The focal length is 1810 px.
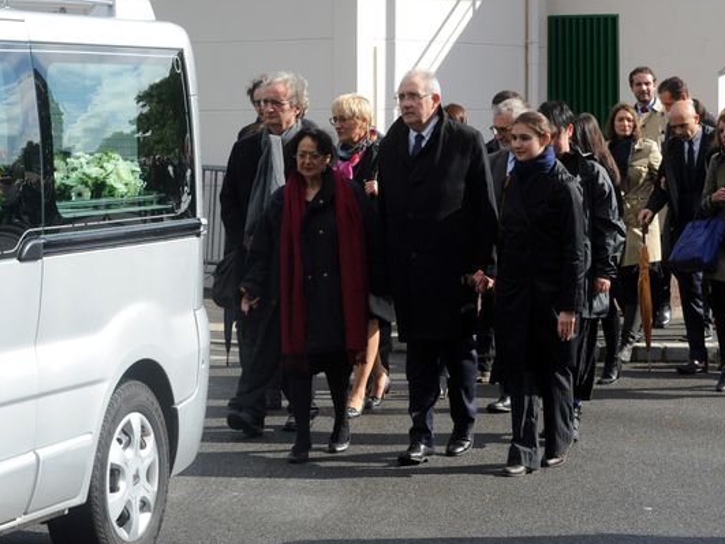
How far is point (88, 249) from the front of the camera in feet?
21.8

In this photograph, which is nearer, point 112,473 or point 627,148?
point 112,473

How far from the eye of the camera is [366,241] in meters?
9.55

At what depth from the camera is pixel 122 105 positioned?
7.05 m

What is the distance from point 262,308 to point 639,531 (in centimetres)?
266

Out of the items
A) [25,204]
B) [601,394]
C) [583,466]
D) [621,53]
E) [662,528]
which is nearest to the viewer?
[25,204]

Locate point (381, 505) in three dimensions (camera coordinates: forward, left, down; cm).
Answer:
(843, -9, 108)

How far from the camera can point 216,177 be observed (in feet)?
60.6

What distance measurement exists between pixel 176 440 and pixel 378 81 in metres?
11.2

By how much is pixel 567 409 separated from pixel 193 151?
2.76 m

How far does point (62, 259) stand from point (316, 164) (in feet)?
10.2

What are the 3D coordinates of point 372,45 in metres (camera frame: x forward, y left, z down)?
(18.28, -0.10, -2.28)

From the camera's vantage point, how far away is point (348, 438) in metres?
9.89

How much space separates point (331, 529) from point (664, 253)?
6.12m

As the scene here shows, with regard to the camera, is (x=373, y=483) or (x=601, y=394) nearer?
(x=373, y=483)

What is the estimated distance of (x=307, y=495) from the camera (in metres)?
8.64

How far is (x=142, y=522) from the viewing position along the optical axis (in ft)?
23.6

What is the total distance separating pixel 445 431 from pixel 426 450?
39.1 inches

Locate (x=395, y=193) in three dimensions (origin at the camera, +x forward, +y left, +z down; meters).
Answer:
(9.53, -0.17, -0.41)

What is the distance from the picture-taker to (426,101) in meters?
9.48

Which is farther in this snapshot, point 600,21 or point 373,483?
point 600,21

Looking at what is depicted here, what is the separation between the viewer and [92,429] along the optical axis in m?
6.66

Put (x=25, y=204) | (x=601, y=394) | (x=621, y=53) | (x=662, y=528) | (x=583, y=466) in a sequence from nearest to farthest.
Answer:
1. (x=25, y=204)
2. (x=662, y=528)
3. (x=583, y=466)
4. (x=601, y=394)
5. (x=621, y=53)
